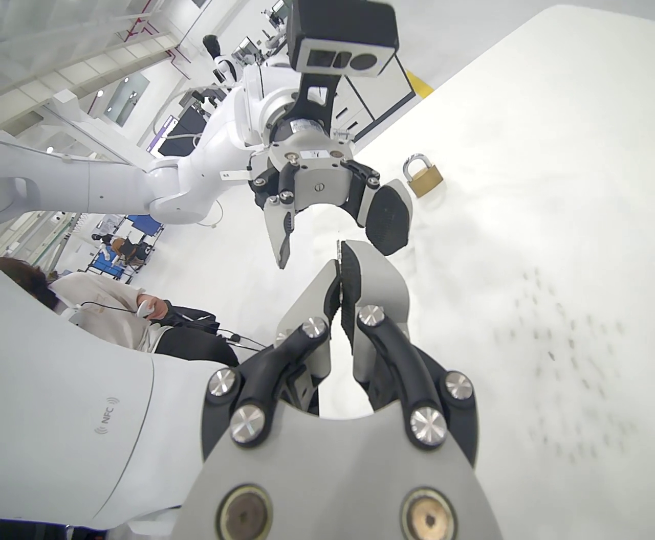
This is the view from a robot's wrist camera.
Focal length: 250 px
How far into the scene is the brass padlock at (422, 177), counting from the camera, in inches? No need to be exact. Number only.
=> 14
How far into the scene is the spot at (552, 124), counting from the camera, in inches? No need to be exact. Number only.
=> 11
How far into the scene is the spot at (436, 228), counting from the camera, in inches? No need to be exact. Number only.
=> 12
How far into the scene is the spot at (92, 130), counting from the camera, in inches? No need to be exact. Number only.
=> 126
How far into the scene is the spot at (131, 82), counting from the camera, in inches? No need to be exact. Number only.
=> 168
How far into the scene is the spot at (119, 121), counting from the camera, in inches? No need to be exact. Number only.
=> 173
